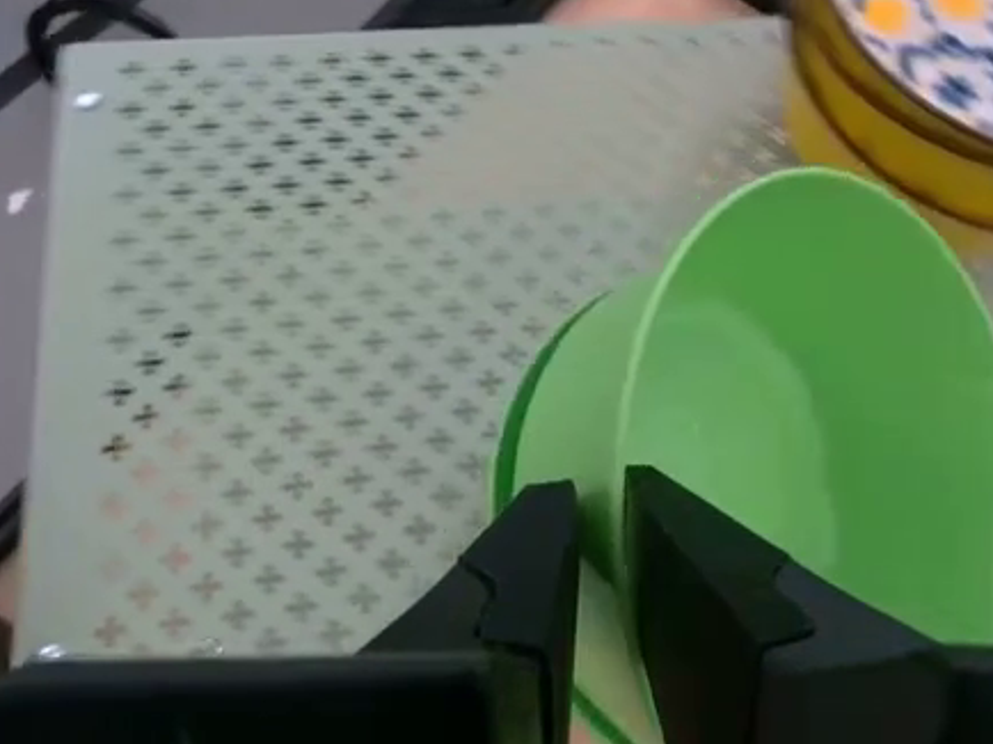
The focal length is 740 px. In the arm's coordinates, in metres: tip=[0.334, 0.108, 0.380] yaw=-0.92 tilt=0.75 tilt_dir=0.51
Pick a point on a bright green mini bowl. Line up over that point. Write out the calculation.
Bright green mini bowl: at (817, 401)
Where the gripper would land: (515, 572)
Offset right in the picture ~ 0.064 m
Offset up in the picture ~ 0.033 m
Picture right, in the arm's axes = (cos(yaw), sin(yaw)) = (cos(-0.92), sin(-0.92)) = (0.606, -0.796)
Picture up, in the arm's axes = (-sin(yaw), cos(yaw)) = (0.796, 0.606)
Move = offset right * picture right + offset up * picture up = 0.064 * (0.606, -0.796) + 0.033 * (0.796, 0.606) = (0.065, -0.031) m
Goal = tip + move = (0.334, 0.108) + (0.065, -0.031) = (0.399, 0.077) m
Length of the move = sqrt(0.065**2 + (-0.031)**2) = 0.072 m
Lined up to begin with (within 0.02 m)? 0.072 >= 0.02, so no
